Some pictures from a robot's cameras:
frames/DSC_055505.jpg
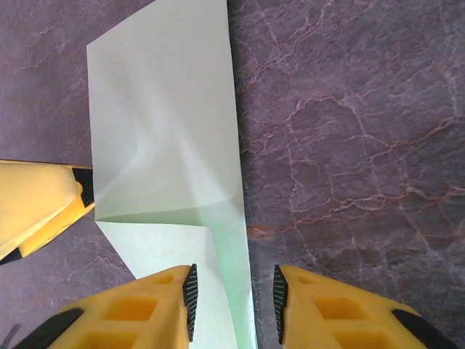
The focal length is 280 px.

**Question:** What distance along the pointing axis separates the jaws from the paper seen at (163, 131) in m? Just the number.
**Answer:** 0.059

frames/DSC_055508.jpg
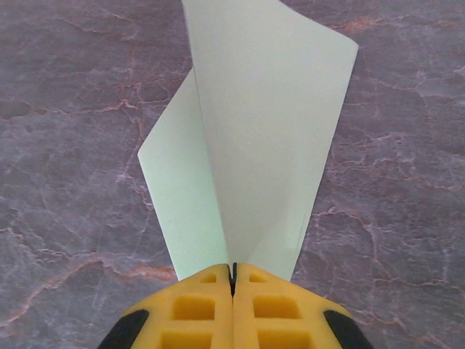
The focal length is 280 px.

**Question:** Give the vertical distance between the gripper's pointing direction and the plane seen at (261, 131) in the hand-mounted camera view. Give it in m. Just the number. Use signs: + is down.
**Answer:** -0.028

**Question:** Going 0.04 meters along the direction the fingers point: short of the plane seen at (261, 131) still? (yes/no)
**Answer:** yes

